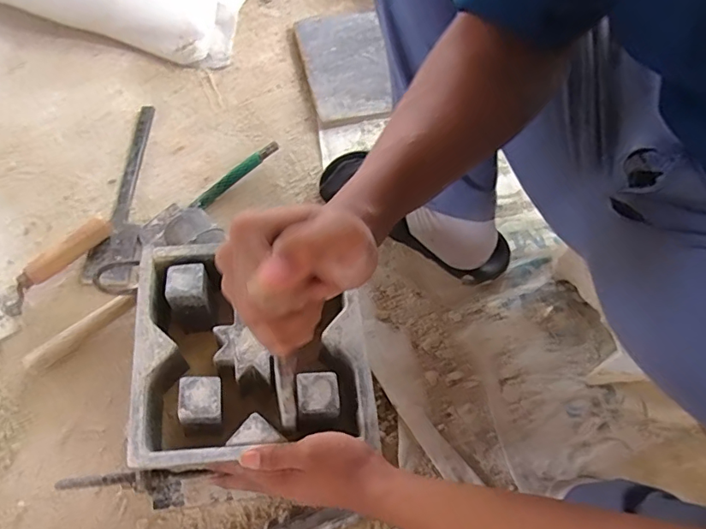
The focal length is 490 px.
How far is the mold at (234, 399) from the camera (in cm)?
51.5
